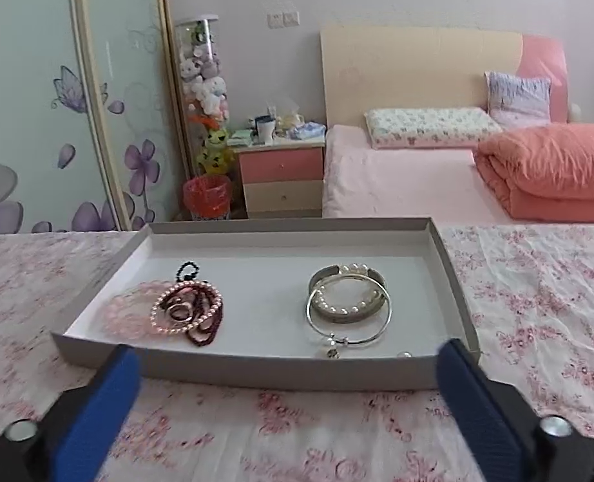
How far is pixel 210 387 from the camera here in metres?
0.27

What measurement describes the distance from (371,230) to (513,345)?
0.20 meters

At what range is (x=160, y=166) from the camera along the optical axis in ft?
6.83

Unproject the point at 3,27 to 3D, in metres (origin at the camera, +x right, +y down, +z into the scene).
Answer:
(-0.949, -0.694, 0.885)

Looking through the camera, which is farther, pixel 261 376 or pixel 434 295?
pixel 434 295

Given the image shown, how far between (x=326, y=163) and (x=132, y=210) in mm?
946

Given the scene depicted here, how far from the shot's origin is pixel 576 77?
6.322 ft

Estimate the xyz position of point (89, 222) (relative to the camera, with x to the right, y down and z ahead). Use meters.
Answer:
(-0.848, -0.072, 1.469)

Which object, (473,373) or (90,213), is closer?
(473,373)

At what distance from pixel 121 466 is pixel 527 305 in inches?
13.67

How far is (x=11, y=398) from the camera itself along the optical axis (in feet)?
0.83

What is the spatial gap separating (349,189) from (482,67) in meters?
1.29

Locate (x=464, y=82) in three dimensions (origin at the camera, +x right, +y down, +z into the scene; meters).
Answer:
(0.955, -0.898, 1.987)

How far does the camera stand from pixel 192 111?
2.09 metres

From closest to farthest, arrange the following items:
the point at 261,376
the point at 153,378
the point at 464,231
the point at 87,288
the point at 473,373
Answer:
the point at 473,373 → the point at 261,376 → the point at 153,378 → the point at 87,288 → the point at 464,231

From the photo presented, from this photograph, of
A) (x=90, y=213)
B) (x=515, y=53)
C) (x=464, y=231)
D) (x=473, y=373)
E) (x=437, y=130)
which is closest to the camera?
(x=473, y=373)

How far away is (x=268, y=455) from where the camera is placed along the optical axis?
0.22 metres

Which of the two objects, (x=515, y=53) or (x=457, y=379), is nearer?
(x=457, y=379)

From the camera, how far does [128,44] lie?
166.5 centimetres

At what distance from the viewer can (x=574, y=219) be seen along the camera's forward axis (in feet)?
3.38

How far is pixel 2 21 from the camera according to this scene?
872 mm

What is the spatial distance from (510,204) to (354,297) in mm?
1011

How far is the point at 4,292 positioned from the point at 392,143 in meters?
1.68
